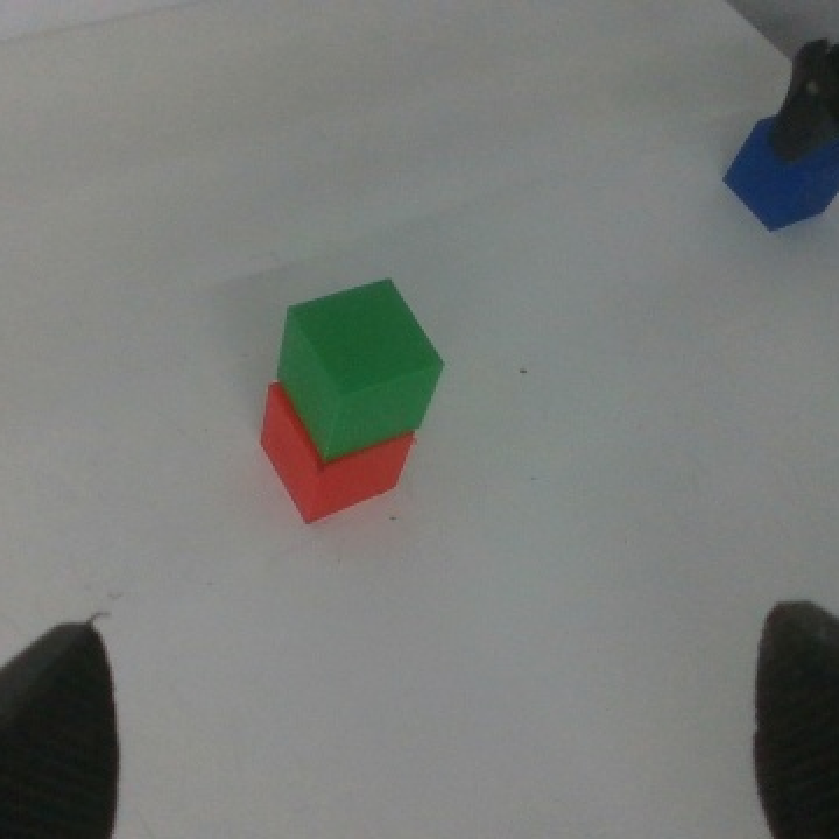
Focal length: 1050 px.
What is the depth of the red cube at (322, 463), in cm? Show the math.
Physical span ≈ 6.5 cm
Endpoints: (261, 440), (390, 489)
Span in the image = sqrt((390 - 261)^2 + (489 - 440)^2) = 138 px
Distance from the camera = focal length * physical span / span in the image = 1050 * 6.5 / 138 = 49.5 cm
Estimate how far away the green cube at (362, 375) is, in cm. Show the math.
Physical span ≈ 6.6 cm
Endpoints: (333, 294), (385, 438)
Span in the image = sqrt((385 - 333)^2 + (438 - 294)^2) = 153 px
Distance from the camera = focal length * physical span / span in the image = 1050 * 6.6 / 153 = 45.3 cm
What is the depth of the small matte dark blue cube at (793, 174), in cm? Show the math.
Physical span ≈ 6.4 cm
Endpoints: (746, 142), (830, 200)
Span in the image = sqrt((830 - 746)^2 + (200 - 142)^2) = 102 px
Distance from the camera = focal length * physical span / span in the image = 1050 * 6.4 / 102 = 65.9 cm
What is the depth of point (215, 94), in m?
0.641
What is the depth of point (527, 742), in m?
0.453
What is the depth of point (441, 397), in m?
0.545
